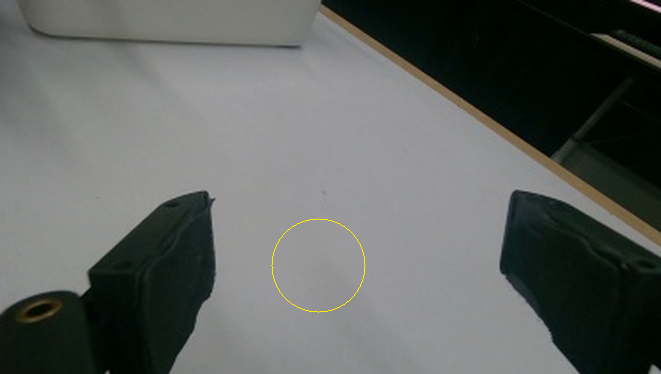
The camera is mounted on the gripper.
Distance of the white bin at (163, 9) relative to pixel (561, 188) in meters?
0.420

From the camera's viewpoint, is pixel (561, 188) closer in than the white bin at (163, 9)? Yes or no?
No

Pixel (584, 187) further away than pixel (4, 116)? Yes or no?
Yes

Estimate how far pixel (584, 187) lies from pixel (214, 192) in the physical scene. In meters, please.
0.458

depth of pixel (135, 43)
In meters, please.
0.322

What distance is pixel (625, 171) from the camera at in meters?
1.533

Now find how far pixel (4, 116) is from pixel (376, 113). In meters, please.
0.290

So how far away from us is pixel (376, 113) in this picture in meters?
0.384

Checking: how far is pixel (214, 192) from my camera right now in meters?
0.225

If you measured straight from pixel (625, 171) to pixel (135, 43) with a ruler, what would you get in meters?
1.808

